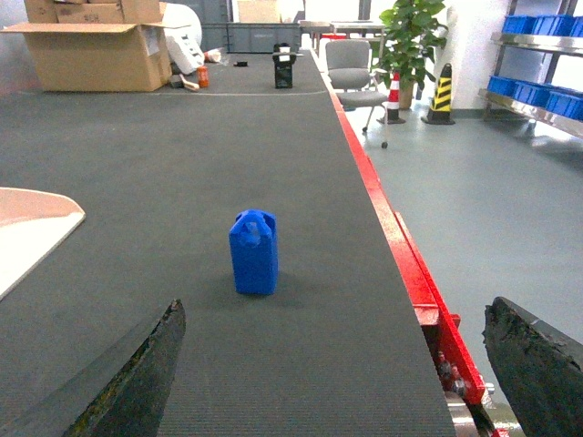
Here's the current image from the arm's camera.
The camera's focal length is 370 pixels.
[request] Need to know the nearer one: point (164, 135) or point (567, 411).
[reply] point (567, 411)
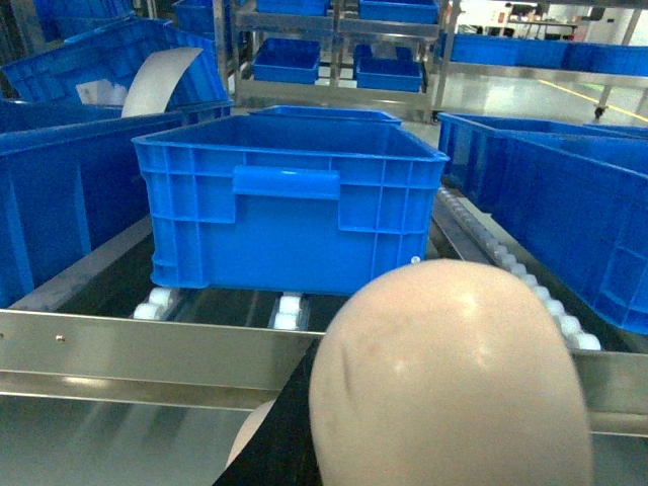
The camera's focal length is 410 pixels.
[request] Need to know the nearer one: point (598, 173) or point (518, 360).
[reply] point (518, 360)
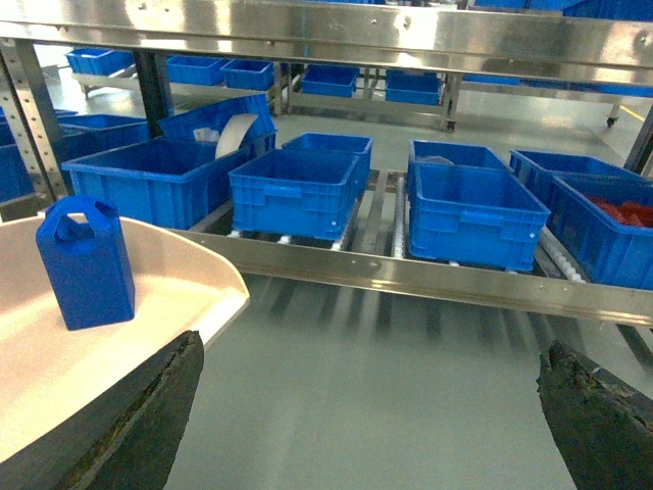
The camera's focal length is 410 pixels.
[request] Need to know the nearer one: point (416, 18) or point (249, 133).
[reply] point (416, 18)
